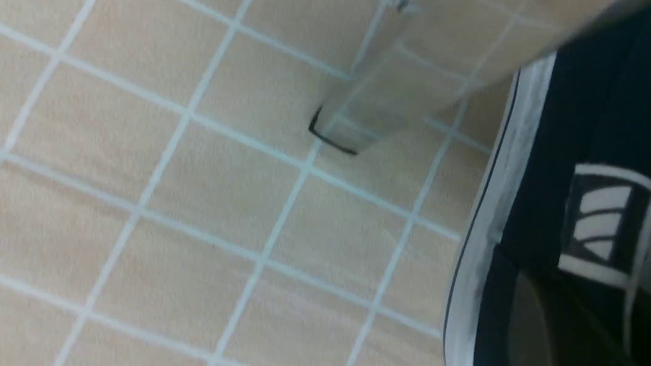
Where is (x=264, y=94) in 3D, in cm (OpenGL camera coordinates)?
(-2.4, 3.5, -22.0)

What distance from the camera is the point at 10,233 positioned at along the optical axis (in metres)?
0.200

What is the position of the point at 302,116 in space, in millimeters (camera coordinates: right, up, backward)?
(-9, 26, -222)

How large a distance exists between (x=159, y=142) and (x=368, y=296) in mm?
101

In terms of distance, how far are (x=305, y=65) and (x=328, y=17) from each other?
0.022 m

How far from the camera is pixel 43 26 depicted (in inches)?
8.09

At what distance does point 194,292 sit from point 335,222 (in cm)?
6.0

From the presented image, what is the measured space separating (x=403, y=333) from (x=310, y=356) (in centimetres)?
3.9

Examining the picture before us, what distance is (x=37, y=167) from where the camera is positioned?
0.665 ft

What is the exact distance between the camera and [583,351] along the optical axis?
3.45 inches

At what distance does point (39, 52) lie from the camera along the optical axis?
205mm

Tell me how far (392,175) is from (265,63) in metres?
0.068

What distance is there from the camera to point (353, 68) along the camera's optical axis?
227 mm

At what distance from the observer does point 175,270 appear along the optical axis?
210 mm

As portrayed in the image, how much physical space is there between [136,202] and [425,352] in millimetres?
128

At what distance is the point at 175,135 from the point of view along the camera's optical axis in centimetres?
21.2

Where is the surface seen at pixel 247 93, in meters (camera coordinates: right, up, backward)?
(-0.030, 0.035, -0.218)

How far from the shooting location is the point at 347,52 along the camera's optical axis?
0.226 m
